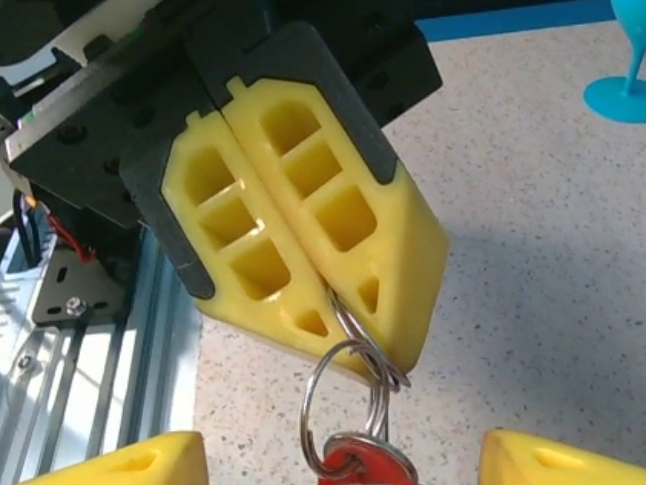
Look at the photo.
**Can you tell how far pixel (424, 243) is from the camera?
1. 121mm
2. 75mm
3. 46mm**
1

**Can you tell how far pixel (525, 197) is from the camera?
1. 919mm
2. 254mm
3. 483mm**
3

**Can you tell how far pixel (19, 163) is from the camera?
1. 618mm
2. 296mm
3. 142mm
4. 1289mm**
3

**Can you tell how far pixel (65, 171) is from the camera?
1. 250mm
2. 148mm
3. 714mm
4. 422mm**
2

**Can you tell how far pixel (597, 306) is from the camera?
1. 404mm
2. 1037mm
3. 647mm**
1

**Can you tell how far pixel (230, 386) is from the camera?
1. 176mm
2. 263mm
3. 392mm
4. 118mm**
3

